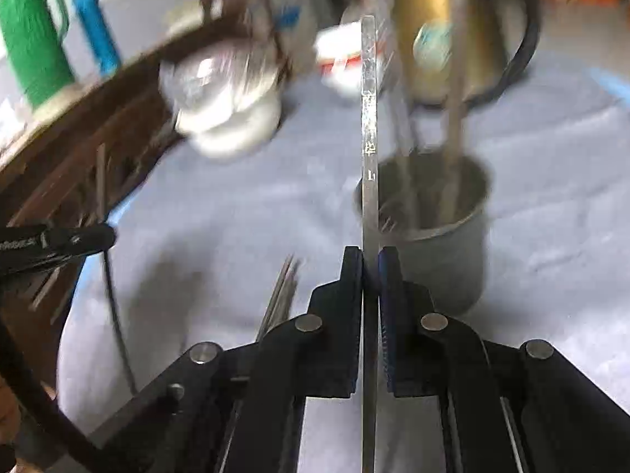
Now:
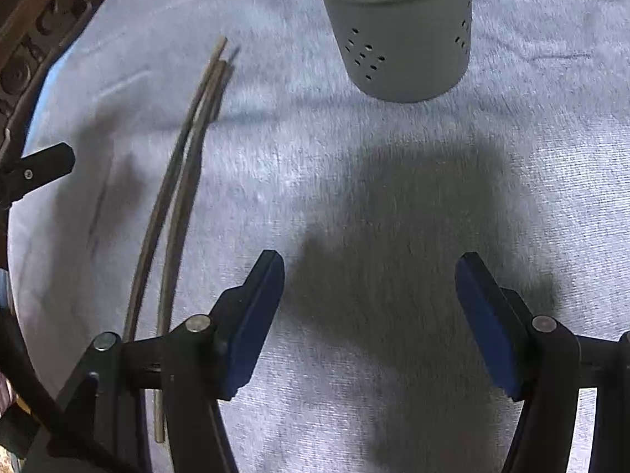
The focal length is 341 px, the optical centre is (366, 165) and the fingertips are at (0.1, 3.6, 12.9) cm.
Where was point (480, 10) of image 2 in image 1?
[494, 231]
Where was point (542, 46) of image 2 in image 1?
[543, 256]
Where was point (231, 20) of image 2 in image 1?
[287, 230]
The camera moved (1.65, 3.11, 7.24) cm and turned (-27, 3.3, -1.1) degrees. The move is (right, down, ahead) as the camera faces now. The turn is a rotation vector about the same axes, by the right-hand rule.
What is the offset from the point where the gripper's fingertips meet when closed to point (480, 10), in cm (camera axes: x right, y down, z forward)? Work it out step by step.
Same point in image 1: (494, 231)
Lens distortion: too large to triangulate
Depth by eye ~ 20.7 cm
Right of the camera ~ 7.9 cm
Down from the camera ~ -10.6 cm
From the fingertips = (right, down, depth) - fingertips = (7.9, -10.6, 20.7) - (0.1, 3.6, 12.9) = (7.8, -14.2, 7.8) cm
Would closing now pinch that exact spot? no
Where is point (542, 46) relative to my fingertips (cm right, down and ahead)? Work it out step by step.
Same point in image 1: (543, 256)
Lens distortion: too large to triangulate
Depth by eye ~ 18.5 cm
Right of the camera ~ 11.1 cm
Down from the camera ~ -7.5 cm
From the fingertips = (right, down, depth) - fingertips = (11.1, -7.5, 18.5) - (0.1, 3.6, 12.9) = (11.0, -11.1, 5.6) cm
Would closing now pinch that exact spot? no
